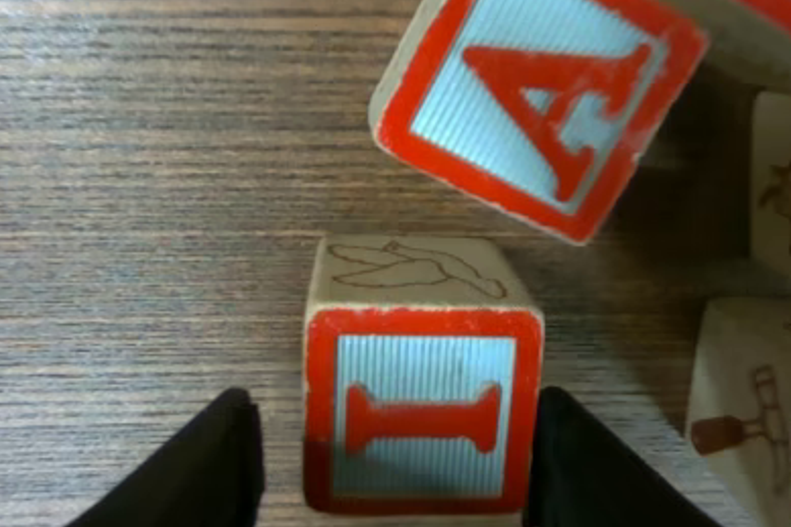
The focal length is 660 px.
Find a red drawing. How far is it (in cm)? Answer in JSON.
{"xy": [373, 420], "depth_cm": 8.2}
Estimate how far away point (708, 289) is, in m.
0.115
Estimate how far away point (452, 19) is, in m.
0.073
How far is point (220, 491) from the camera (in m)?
0.077
